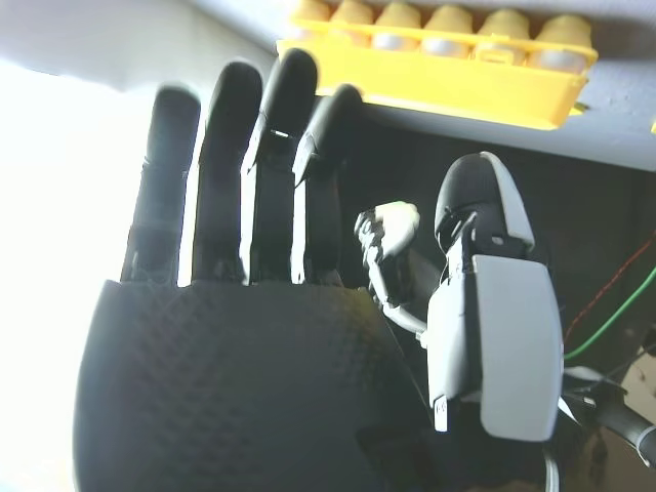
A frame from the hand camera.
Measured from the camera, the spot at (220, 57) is 17.6 inches away.
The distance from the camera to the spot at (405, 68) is 11.4 inches.
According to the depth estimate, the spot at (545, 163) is 24.1 inches from the camera.
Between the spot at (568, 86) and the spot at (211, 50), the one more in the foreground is the spot at (568, 86).
